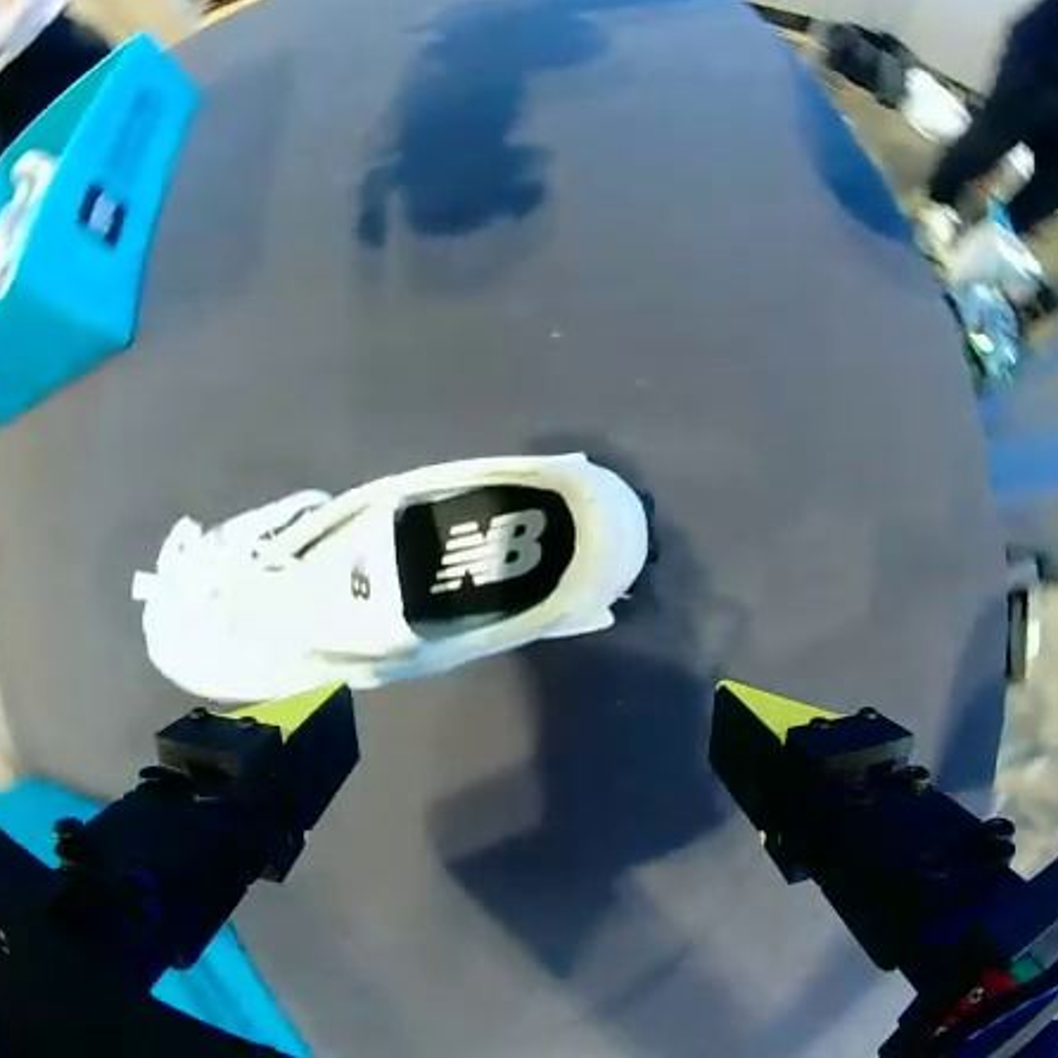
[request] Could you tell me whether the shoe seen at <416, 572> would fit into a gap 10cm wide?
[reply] Yes
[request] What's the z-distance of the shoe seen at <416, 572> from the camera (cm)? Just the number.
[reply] 23.0
